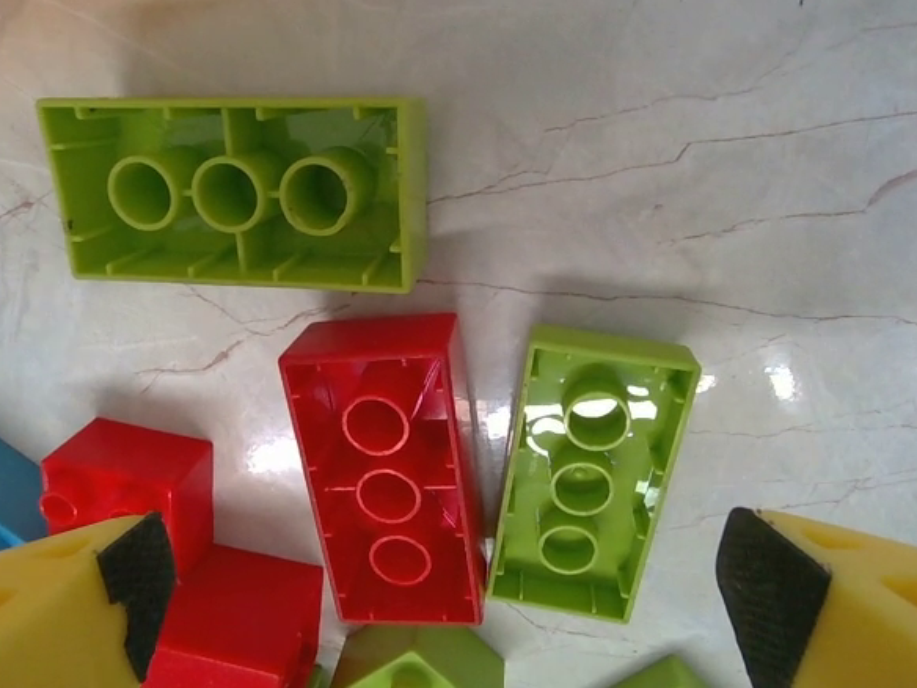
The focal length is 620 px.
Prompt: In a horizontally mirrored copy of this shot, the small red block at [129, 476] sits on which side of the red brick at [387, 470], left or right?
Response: right

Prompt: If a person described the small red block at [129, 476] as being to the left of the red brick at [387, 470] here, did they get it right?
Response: yes

